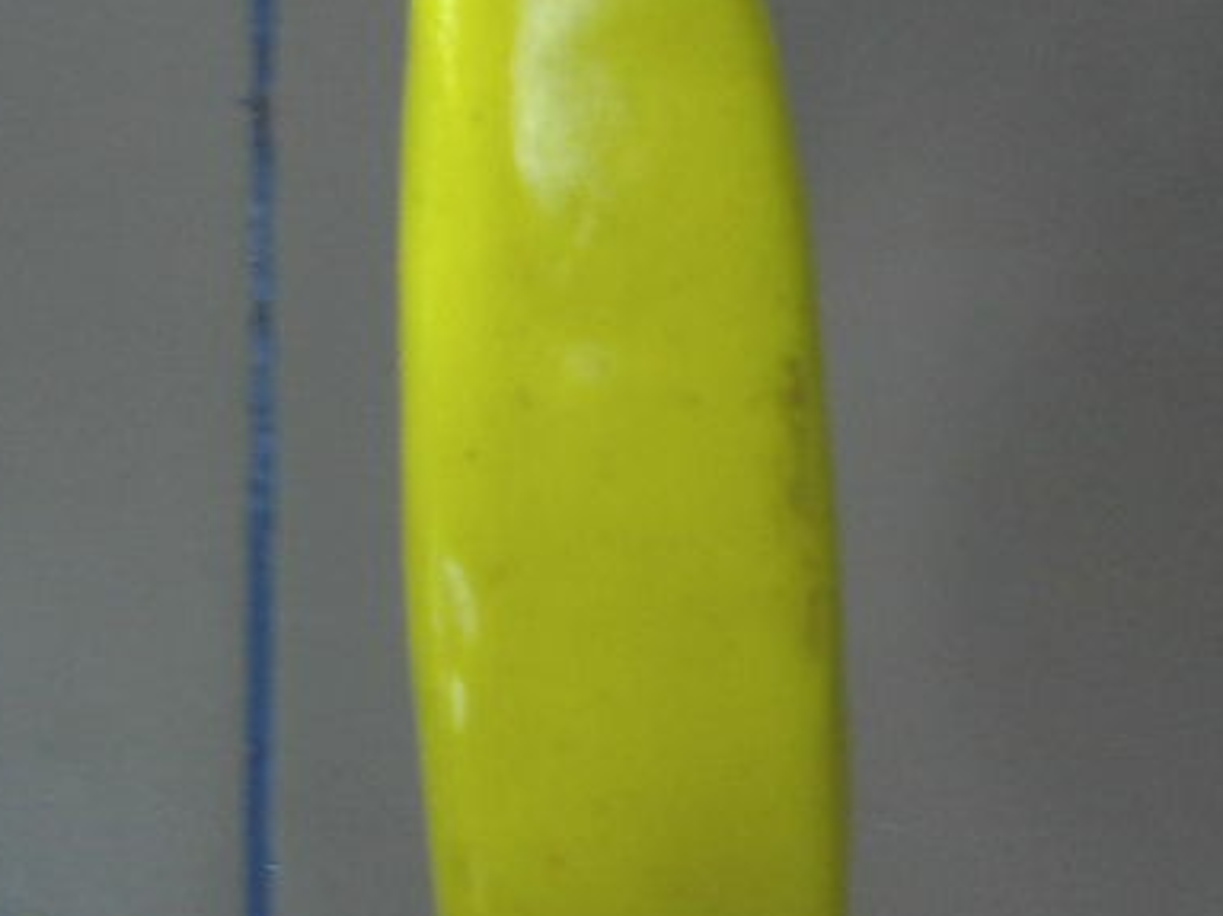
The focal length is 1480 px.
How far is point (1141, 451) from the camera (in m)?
0.342
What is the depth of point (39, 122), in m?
0.488
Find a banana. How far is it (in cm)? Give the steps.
Pixel: (624, 588)
Edge pixels: (404, 402), (819, 382)
Size in pixels = √((819 − 404)² + (402 − 382)²) = 415 px
Actual size ≈ 3.8 cm
Depth = focal length × actual size / size in pixels = 1480 × 3.8 / 415 = 13.6 cm
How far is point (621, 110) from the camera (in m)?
0.131
